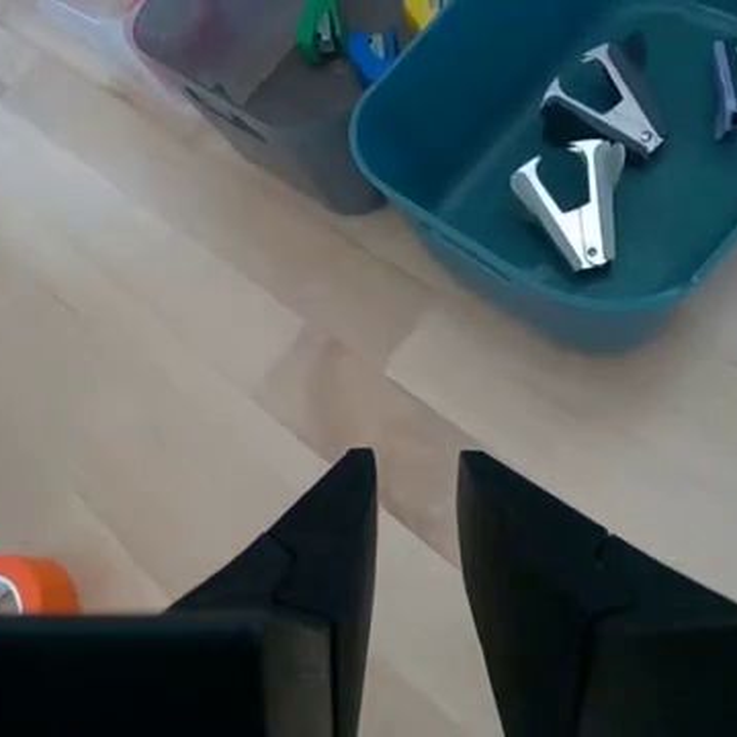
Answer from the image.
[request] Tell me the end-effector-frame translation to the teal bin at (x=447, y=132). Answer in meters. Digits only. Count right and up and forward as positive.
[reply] 0.029, 0.049, 0.226
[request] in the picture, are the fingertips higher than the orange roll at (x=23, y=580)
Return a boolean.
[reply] True
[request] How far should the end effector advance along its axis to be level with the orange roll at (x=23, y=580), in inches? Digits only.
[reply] 6.0
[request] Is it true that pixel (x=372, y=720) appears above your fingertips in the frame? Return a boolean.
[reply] False
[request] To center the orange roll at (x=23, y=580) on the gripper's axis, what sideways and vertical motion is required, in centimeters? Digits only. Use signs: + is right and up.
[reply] -16.3, -14.2
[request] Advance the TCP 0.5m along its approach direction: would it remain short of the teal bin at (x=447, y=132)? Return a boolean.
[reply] False
